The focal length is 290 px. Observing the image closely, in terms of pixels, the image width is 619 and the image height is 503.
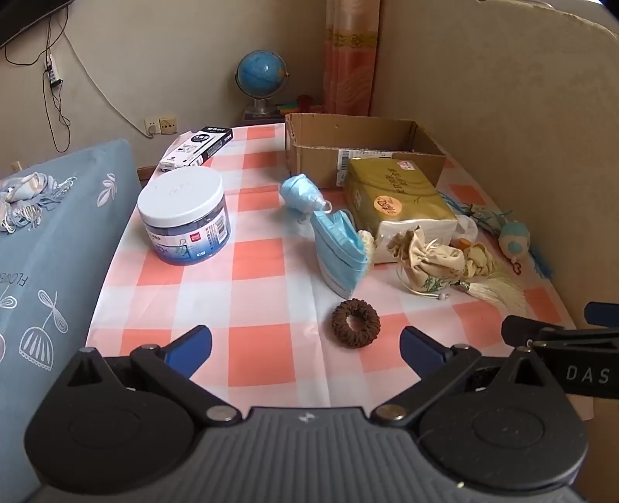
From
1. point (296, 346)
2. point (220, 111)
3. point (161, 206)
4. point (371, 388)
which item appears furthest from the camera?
point (220, 111)

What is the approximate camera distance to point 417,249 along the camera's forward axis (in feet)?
0.773

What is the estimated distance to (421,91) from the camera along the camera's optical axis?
0.587m

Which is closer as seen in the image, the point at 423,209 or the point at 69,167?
the point at 423,209

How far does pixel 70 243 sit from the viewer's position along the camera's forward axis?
0.532m

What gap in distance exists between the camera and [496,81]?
0.340 meters

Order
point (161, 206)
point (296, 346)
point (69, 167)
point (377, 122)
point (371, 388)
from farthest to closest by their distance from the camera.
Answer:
point (69, 167), point (377, 122), point (161, 206), point (296, 346), point (371, 388)

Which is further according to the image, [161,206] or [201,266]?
[201,266]

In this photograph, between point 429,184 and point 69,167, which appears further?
point 69,167

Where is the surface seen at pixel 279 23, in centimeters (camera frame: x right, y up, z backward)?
(-11.7, 103.1, -93.8)

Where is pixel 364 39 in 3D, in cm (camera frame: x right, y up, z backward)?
(19.0, 71.9, -72.2)

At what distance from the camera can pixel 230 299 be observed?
27.2cm

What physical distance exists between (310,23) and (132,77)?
2.809 ft

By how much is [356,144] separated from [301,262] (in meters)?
0.285

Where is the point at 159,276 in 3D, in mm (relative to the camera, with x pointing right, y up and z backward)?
(-162, -17, -289)

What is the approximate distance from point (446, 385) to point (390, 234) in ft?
0.719

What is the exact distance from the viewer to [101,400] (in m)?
0.054

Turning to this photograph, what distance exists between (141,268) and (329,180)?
26.6cm

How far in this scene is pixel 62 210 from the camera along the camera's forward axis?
19.78 inches

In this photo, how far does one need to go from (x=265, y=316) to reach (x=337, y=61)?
89.2cm

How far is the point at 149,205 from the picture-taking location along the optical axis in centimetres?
26.1

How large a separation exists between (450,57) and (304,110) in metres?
0.762

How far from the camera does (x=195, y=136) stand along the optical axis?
0.485m
